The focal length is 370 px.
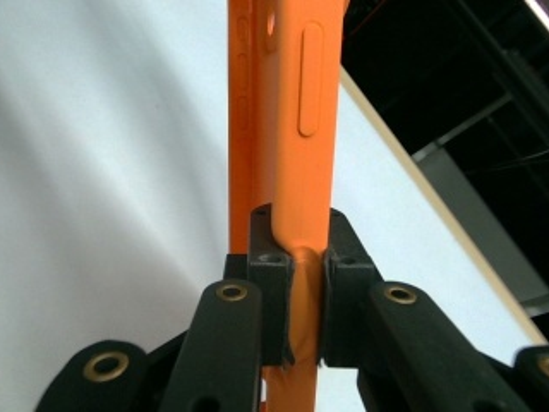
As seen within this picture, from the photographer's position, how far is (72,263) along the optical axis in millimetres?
136

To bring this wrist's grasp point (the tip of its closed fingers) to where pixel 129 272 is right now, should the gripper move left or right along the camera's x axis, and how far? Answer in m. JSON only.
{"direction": "left", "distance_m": 0.063}

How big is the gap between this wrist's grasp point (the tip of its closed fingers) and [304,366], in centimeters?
4.2

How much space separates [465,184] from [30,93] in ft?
5.18

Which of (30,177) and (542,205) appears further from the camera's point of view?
(542,205)

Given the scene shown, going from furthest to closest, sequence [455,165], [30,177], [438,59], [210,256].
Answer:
[455,165], [438,59], [210,256], [30,177]

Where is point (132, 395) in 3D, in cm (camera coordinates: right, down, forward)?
(-1.9, 2.6, 5.0)

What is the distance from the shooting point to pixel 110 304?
0.452ft

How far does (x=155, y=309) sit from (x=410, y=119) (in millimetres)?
1398

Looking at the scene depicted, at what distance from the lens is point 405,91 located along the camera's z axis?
50.38 inches

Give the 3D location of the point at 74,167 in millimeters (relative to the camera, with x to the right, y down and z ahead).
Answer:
(-86, -17, 156)

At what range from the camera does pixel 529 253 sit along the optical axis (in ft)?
4.66

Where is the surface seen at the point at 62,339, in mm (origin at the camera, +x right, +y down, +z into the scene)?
(-72, 45, 122)

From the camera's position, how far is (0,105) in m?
0.15

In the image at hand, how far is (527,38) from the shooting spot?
47.33 inches

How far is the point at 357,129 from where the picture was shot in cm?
35.9

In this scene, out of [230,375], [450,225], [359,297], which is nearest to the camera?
[230,375]

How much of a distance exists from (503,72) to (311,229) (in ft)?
3.28

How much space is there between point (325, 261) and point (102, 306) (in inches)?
3.86

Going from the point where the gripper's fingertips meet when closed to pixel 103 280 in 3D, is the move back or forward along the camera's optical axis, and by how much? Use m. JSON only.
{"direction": "forward", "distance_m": 0.028}

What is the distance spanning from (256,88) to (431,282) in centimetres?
24.8

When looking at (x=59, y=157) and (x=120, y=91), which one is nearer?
(x=59, y=157)

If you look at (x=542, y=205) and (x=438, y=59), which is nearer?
(x=438, y=59)

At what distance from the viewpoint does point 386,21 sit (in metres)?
1.45

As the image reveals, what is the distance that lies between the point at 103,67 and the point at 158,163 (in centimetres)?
6.3

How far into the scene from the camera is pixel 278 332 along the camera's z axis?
0.249 feet

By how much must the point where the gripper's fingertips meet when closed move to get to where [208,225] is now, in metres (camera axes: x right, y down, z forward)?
(-0.037, 0.003, 0.074)
